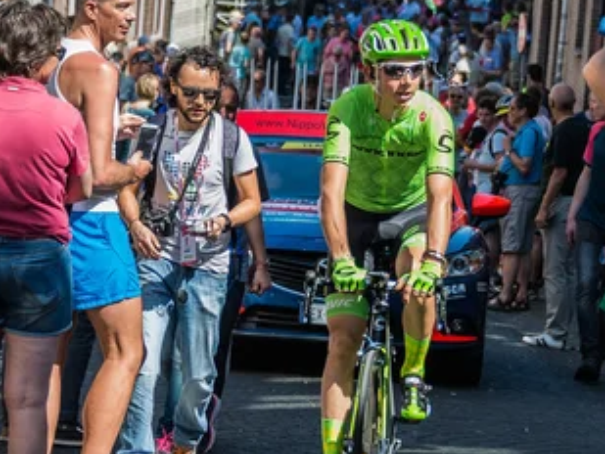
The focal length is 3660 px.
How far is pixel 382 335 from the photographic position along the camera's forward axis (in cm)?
1351

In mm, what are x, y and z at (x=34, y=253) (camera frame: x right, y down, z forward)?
(-900, 89, 12289)

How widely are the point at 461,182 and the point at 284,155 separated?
151 inches

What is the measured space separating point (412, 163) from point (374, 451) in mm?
1161

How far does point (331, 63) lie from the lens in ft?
207

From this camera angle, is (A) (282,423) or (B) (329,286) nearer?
(B) (329,286)

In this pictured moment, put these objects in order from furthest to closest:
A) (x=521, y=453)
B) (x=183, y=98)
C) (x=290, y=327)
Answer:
(x=290, y=327) > (x=521, y=453) > (x=183, y=98)

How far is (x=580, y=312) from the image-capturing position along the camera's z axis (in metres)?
24.3

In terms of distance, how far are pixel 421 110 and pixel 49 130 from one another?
1.76m

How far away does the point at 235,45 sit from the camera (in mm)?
68462

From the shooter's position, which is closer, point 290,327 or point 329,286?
point 329,286

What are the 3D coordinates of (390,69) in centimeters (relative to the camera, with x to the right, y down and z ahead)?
(32, -57, 1337)

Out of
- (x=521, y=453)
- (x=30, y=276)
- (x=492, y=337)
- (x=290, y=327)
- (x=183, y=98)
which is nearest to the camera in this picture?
(x=30, y=276)

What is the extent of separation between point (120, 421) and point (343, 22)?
58.0 m

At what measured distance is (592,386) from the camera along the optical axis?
24.4 meters

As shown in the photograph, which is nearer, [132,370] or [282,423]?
[132,370]

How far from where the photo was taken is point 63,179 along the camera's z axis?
40.8 feet

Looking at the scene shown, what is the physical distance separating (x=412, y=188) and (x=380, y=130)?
12.2 inches

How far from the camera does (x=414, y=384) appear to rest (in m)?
13.9

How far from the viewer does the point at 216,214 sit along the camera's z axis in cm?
1563

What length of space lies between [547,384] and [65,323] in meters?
12.3

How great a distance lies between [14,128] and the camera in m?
12.3

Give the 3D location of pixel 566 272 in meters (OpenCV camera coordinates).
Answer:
(1.95, 0.34, 27.08)
